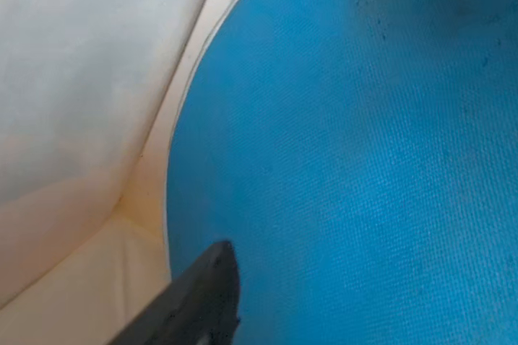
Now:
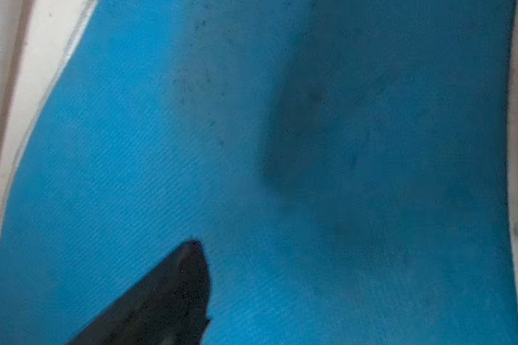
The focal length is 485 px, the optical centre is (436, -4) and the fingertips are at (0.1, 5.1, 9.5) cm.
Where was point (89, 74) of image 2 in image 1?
out of view
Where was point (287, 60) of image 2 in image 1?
out of view
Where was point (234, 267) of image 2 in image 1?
[378, 132]
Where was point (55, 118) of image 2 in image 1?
[247, 9]
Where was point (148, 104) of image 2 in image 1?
[328, 4]
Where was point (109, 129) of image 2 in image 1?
[292, 21]
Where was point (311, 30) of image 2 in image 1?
out of view
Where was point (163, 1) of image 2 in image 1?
out of view
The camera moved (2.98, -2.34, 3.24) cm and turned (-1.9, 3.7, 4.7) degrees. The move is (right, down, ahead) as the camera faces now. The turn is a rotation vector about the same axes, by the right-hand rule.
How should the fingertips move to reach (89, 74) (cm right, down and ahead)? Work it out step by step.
In image 1: out of view, so can't triangulate
Depth by eye: about 13.9 cm
Right of the camera = (x - centre x) * depth / focal length = (89 - 436) * 13.9 / 485 = -9.9 cm
Down from the camera = (y - centre y) * depth / focal length = (74 - (-4)) * 13.9 / 485 = 2.2 cm
From the fingertips = (right, down, depth) - fingertips = (-9.9, 2.2, 13.9) - (0.1, 5.1, 9.5) = (-10.0, -2.9, 4.4) cm
Between the fingers? no
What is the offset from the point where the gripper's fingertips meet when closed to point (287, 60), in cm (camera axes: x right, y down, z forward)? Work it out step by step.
In image 1: out of view, so can't triangulate
Depth by eye: about 11.3 cm
Right of the camera = (x - centre x) * depth / focal length = (287 - 436) * 11.3 / 485 = -3.5 cm
Down from the camera = (y - centre y) * depth / focal length = (60 - (-4)) * 11.3 / 485 = 1.5 cm
From the fingertips = (right, down, depth) - fingertips = (-3.5, 1.5, 11.3) - (0.1, 5.1, 9.5) = (-3.6, -3.6, 1.8) cm
Between the fingers? no
